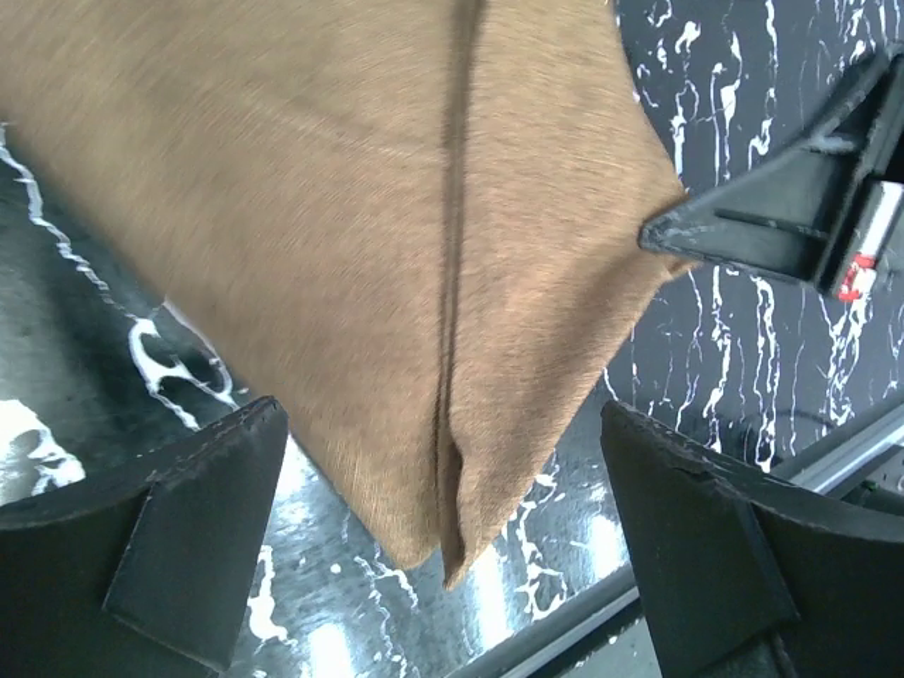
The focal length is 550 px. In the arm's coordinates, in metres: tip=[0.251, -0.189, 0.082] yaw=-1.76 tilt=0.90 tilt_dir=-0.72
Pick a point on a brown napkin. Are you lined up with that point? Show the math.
Brown napkin: at (390, 197)
Where the gripper would land if it went straight down: (362, 381)
Offset right in the image ≈ 0.014 m
Offset up in the image ≈ 0.065 m
Image right, in the arm's axes = (cos(yaw), sin(yaw)) = (cos(-1.76), sin(-1.76)) = (-0.188, -0.982)
Image up, in the arm's axes = (-sin(yaw), cos(yaw)) = (0.982, -0.188)
Move = offset right × image right + offset up × image up = 0.014 × (-0.188, -0.982) + 0.065 × (0.982, -0.188) = (0.061, -0.026) m
New position = tip + move = (0.251, -0.189) + (0.061, -0.026) = (0.312, -0.215) m
Length of the move = √(0.061² + (-0.026)²) = 0.066 m
Lined up (within 0.02 m)? 0.066 ≥ 0.02, so no
